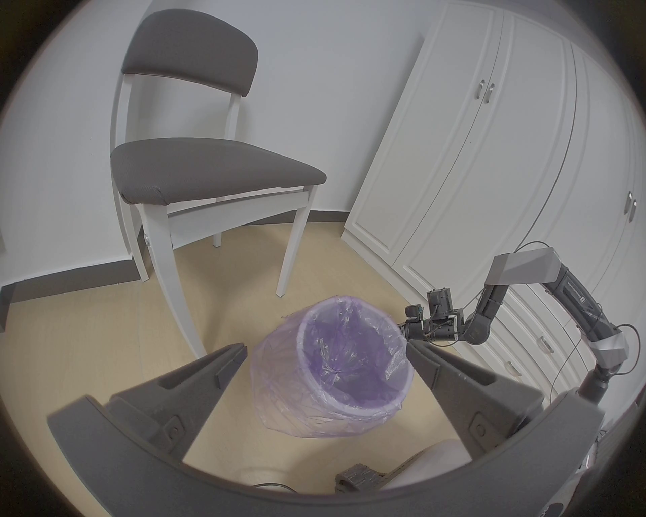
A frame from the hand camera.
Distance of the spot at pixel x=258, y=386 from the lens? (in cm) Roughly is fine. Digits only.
26
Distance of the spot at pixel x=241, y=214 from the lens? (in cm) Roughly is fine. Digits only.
24
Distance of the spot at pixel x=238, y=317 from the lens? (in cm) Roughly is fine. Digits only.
49
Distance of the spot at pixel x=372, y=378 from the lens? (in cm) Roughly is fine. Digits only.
30
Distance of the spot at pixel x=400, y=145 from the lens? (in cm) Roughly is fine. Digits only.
71
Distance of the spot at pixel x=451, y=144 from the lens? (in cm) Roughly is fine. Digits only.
54
